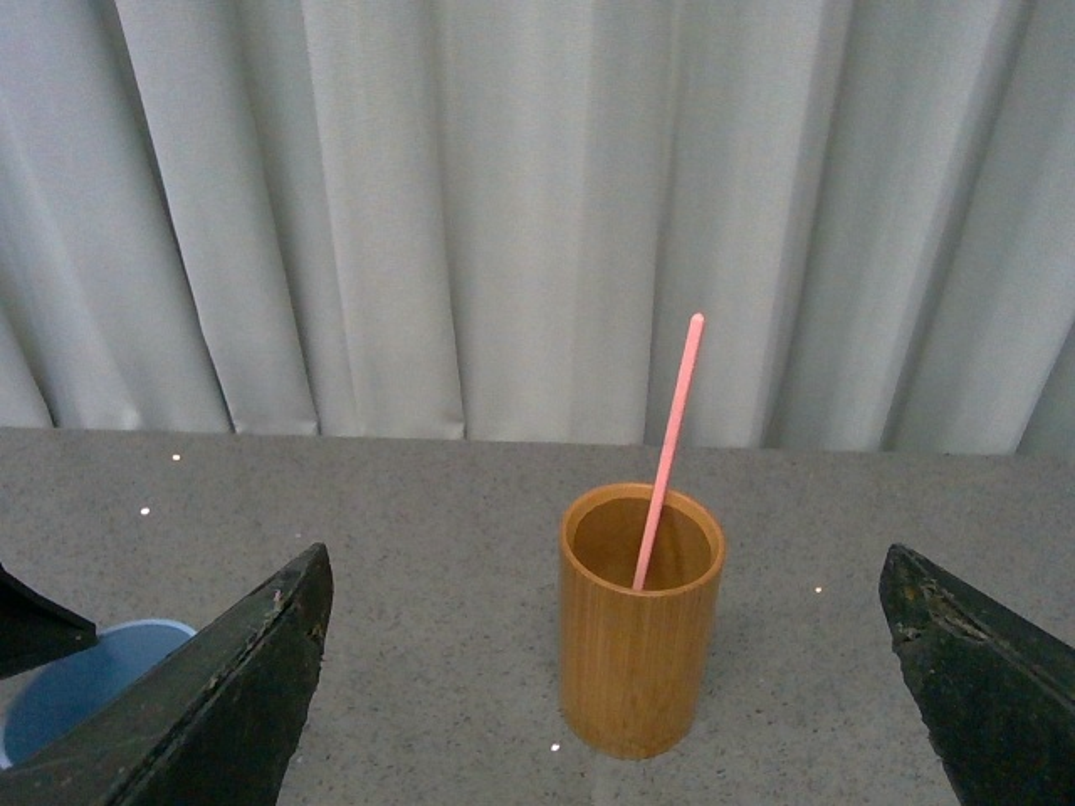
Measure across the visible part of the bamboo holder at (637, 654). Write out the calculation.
True size: about 7.4 cm
Edges: (561, 621), (711, 621)
Size in pixels = 711 - 561 = 150 px
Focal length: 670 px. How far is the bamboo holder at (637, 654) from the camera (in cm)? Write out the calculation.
Distance = focal length * true size / size in pixels = 670 * 7.4 / 150 = 33.1 cm
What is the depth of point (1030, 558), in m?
0.501
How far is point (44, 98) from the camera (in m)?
0.491
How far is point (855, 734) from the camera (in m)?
0.378
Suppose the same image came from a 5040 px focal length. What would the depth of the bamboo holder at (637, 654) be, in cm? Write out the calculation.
Distance = focal length * true size / size in pixels = 5040 * 7.4 / 150 = 248.6 cm
